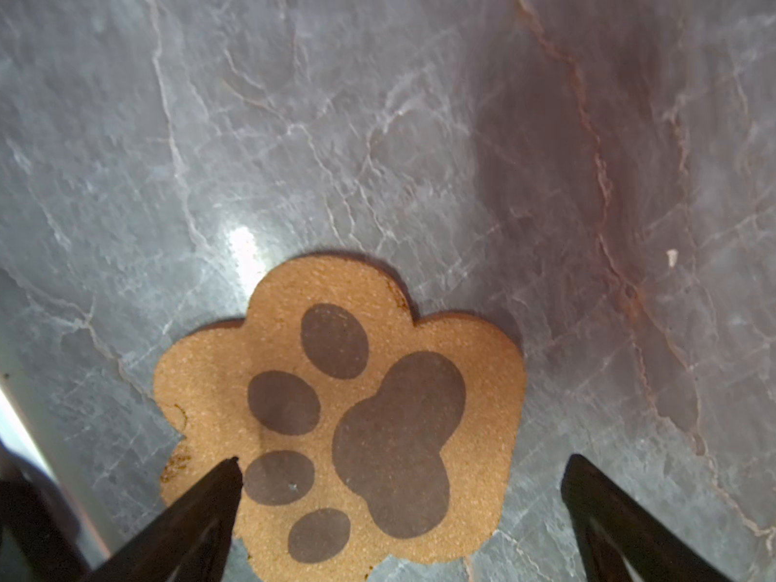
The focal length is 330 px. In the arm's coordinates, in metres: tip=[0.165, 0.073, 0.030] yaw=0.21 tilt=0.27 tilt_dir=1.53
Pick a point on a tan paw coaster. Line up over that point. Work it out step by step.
Tan paw coaster: pixel (343, 403)
Spot straight below the gripper: (395, 433)
Gap right in the image: about -0.017 m
Gap up in the image: about 0.011 m
Image right, in the arm's axes = (cos(yaw), sin(yaw)) = (cos(0.21), sin(0.21)) = (0.978, 0.208)
Image up, in the arm's axes = (-sin(yaw), cos(yaw)) = (-0.208, 0.978)
Move = gap right * image right + gap up * image up = -0.017 * (0.978, 0.208) + 0.011 * (-0.208, 0.978) = (-0.019, 0.007) m
Goal = tip + move = (0.165, 0.073) + (-0.019, 0.007) = (0.146, 0.080) m
Distance to move = sqrt((-0.019)^2 + 0.007^2) = 0.02025 m
Lined up already (within 0.02 m)? 0.02025 >= 0.02, so no
